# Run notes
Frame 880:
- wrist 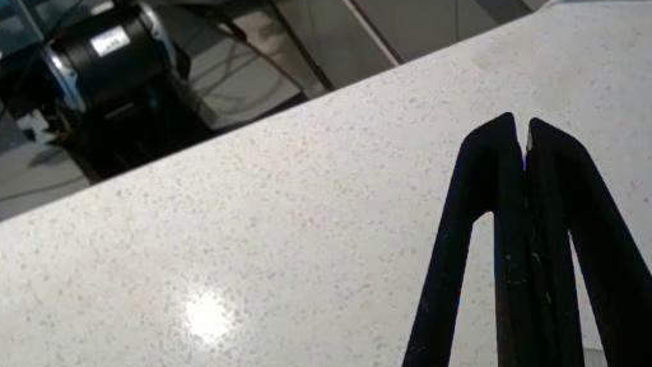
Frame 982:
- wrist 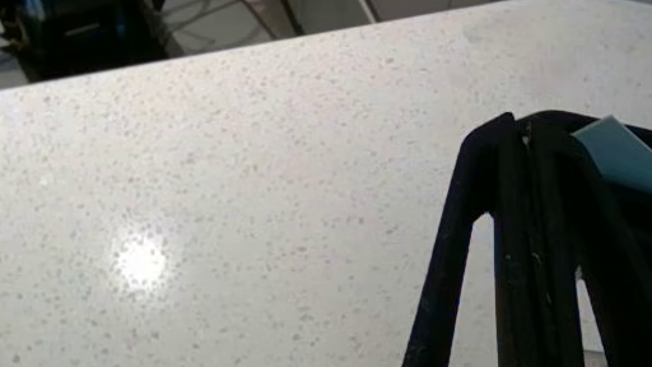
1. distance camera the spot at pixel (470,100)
~59 cm.
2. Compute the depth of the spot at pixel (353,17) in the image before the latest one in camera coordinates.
~138 cm.
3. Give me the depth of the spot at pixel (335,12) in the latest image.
~143 cm.
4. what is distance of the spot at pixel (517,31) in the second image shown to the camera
~63 cm.
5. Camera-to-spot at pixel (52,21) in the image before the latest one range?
~159 cm.
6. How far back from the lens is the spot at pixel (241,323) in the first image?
~55 cm.
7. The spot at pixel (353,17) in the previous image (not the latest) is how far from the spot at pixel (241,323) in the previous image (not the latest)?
~91 cm.
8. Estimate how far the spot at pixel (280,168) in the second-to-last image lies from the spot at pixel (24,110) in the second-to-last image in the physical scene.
~104 cm.
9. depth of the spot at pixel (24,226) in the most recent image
~51 cm.
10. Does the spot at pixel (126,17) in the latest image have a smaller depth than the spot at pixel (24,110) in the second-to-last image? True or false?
True.
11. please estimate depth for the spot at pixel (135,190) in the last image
~53 cm.
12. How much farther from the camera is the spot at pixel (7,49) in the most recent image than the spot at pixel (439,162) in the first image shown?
83 cm.
